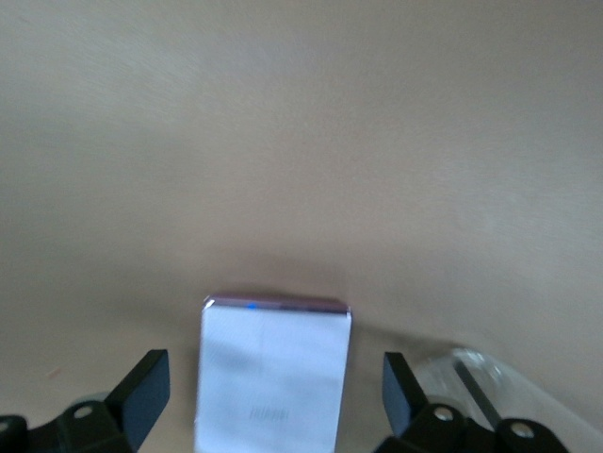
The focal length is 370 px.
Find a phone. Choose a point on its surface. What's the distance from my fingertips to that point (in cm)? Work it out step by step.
Where the fingertips would meet: at (279, 360), depth ≈ 16.4 cm
Phone: at (273, 356), depth ≈ 18.2 cm
Forward = object depth − fingertip depth = 18.2 − 16.4 = 1.8 cm
Right of the fingertips ≈ -0.4 cm
Down from the fingertips ≈ 0.4 cm
Total distance = √(forward² + right² + down²) = √(1.8² + (-0.4)² + 0.4²) = 1.9 cm
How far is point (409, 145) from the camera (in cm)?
18.1
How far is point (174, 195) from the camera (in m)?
0.180
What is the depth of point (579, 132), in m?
0.184
